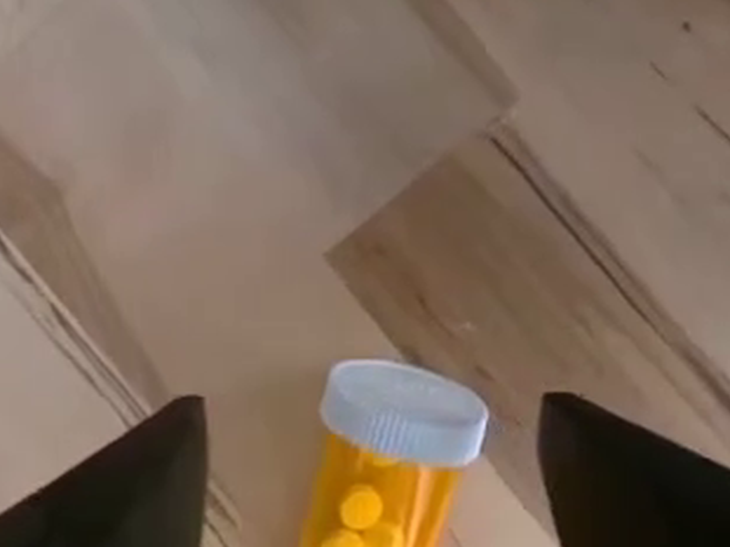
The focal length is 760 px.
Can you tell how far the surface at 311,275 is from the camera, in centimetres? around 13.6cm
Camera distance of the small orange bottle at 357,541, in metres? around 0.128m
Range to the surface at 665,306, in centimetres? around 13.5cm
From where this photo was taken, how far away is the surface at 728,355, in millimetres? around 136mm
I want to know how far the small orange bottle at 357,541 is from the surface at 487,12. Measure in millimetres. around 91mm
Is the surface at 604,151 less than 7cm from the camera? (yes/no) no
